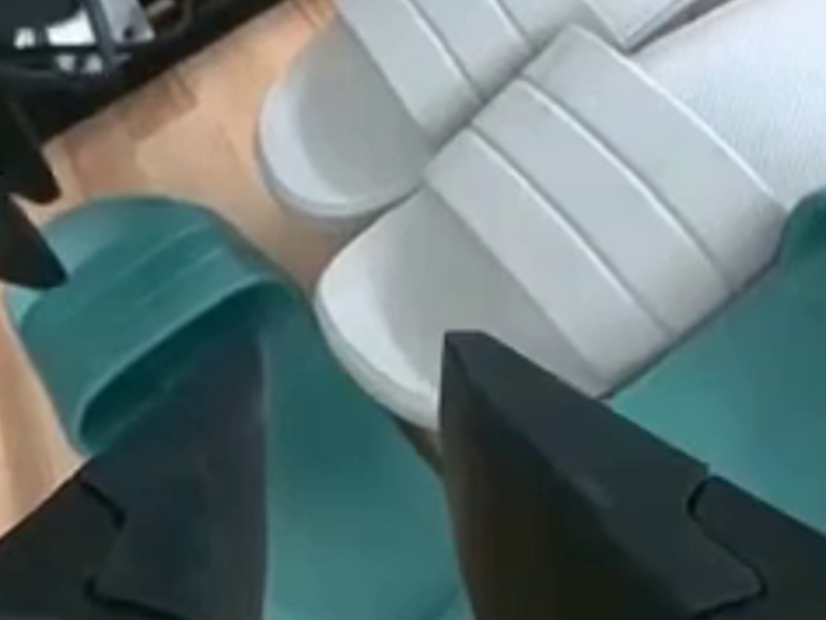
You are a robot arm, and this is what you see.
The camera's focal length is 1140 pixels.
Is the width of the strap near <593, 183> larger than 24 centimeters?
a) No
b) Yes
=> a
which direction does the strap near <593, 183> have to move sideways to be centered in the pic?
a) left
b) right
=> a
